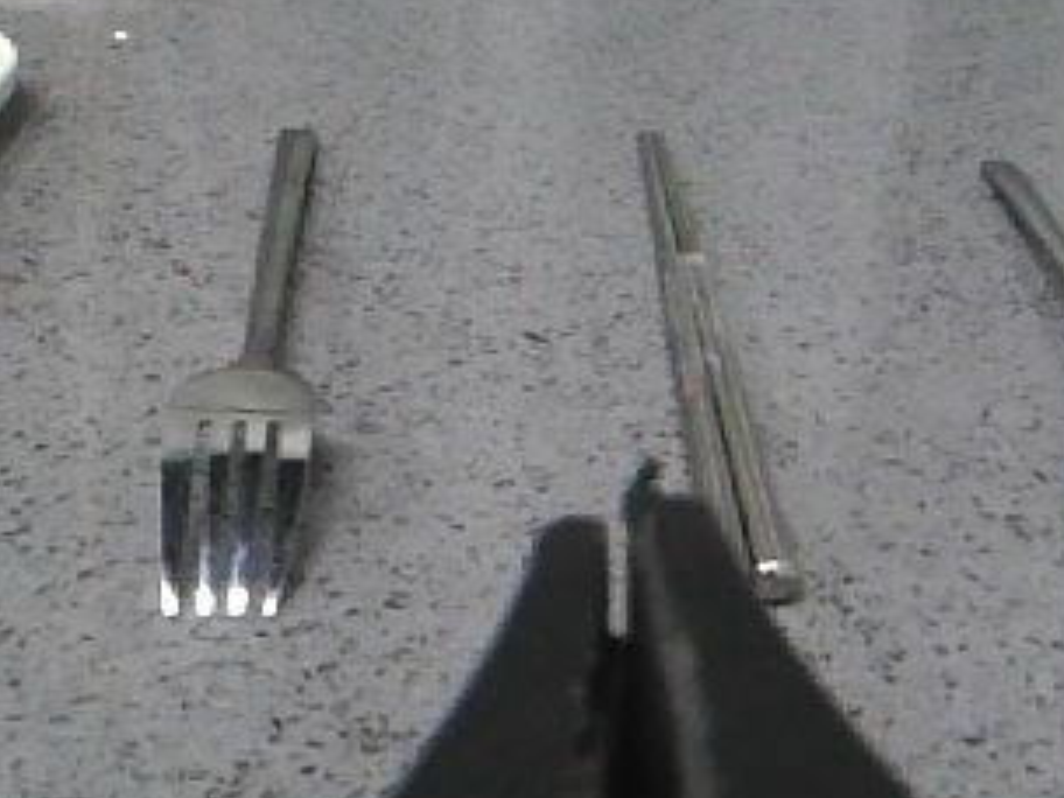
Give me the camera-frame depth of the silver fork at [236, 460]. About 11.0 inches from the camera.
